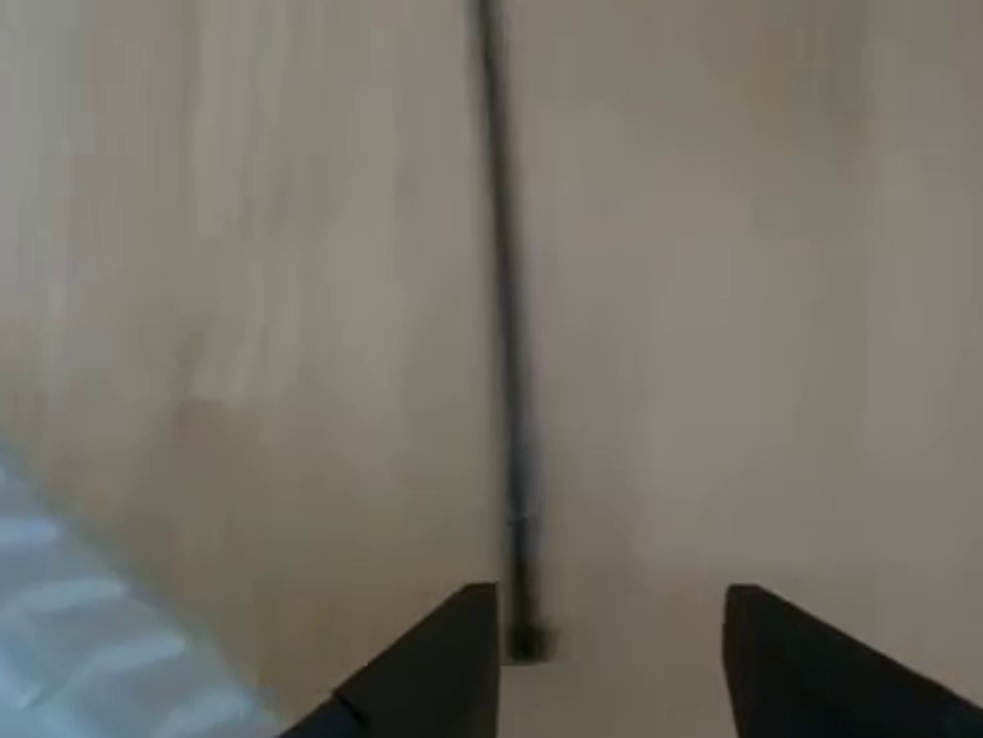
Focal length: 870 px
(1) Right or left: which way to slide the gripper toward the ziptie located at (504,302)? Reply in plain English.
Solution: Relative to my fingers, the ziptie located at (504,302) is on my left.
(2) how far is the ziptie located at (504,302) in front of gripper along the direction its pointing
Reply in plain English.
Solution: In the gripper's forward direction, the gap from the tips to the ziptie located at (504,302) measures 6.1 cm.
